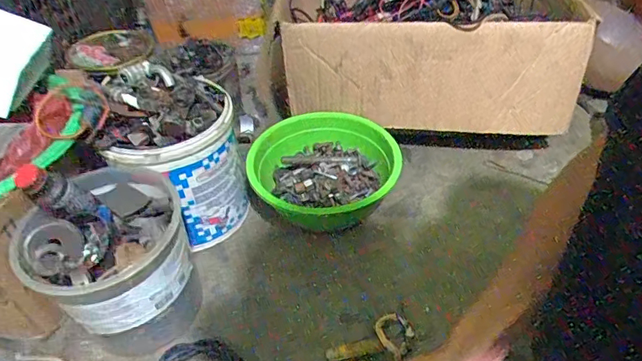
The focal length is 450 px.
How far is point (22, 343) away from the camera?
54.2 centimetres

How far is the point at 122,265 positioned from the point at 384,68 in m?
0.46

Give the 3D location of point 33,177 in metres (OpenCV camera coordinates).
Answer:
(-0.292, -0.003, 0.454)

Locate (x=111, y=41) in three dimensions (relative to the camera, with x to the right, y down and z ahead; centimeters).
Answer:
(-37.9, -25.1, 80.7)

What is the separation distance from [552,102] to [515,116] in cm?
5.9

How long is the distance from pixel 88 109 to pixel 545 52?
0.63 meters

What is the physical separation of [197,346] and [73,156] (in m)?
0.27

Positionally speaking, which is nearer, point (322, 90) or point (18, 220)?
point (18, 220)

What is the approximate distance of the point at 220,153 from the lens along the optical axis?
22.81 inches

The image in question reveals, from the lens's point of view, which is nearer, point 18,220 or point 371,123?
point 18,220

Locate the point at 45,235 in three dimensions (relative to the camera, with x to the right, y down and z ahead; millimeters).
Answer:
(-285, 57, 462)

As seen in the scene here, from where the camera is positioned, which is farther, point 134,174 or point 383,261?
point 383,261

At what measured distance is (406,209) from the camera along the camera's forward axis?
68.9 cm

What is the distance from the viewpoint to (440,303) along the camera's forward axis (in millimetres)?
562

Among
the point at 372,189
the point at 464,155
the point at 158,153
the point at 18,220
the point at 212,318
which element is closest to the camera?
the point at 18,220

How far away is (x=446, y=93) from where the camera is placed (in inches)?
27.63

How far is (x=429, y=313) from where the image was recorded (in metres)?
0.55

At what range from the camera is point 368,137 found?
714 mm

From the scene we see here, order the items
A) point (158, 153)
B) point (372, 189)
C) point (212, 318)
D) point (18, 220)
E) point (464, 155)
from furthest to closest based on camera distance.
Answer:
point (464, 155)
point (372, 189)
point (212, 318)
point (158, 153)
point (18, 220)

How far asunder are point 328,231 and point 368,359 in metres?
0.20

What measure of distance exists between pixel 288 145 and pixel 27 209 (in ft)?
1.23

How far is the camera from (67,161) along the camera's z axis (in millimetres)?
516

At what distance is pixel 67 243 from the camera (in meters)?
0.47
